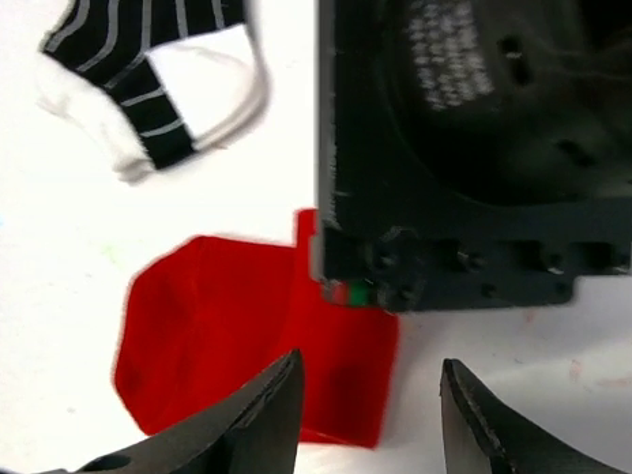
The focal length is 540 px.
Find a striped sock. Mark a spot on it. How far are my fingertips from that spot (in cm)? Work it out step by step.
Where the fingertips would meet: at (371, 369), depth ≈ 14.9 cm
Striped sock: at (147, 63), depth ≈ 23.0 cm
Ahead = object depth - fingertip depth = 23.0 - 14.9 = 8.1 cm
Right of the fingertips ≈ -10.1 cm
Down from the fingertips ≈ -12.3 cm
Distance = √(ahead² + right² + down²) = √(8.1² + (-10.1)² + (-12.3)²) = 17.9 cm
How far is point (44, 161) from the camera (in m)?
0.235
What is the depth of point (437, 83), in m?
0.081
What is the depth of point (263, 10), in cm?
24.1
